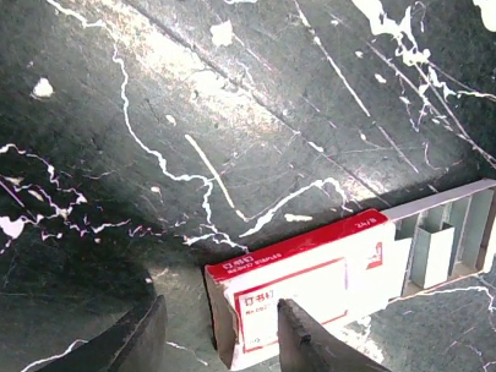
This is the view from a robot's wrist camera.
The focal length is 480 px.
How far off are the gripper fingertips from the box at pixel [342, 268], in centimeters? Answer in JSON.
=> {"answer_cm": 4.6}
